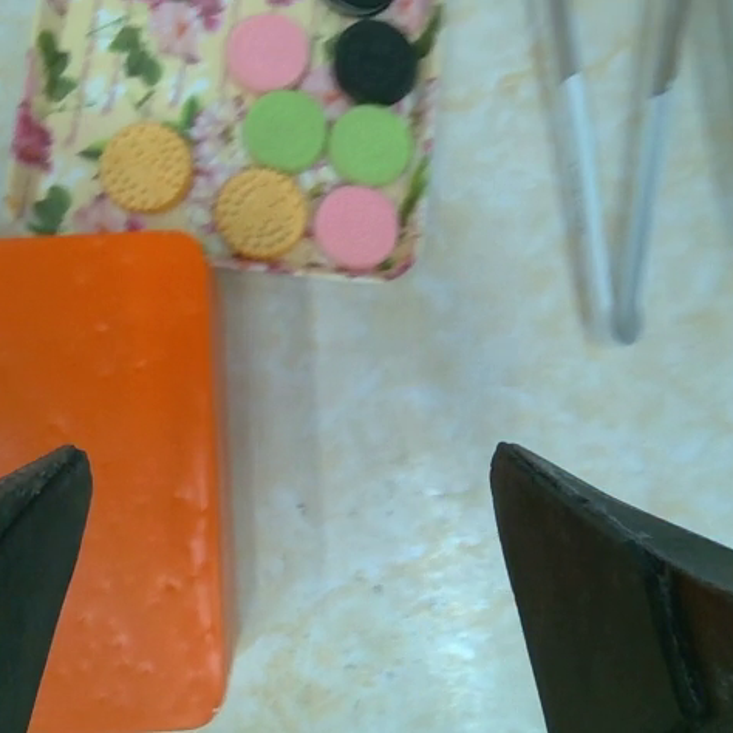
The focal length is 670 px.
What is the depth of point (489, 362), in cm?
35.7
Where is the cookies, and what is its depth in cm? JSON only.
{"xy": [302, 138], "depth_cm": 35.3}
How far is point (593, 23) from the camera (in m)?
0.380
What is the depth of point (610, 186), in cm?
37.1
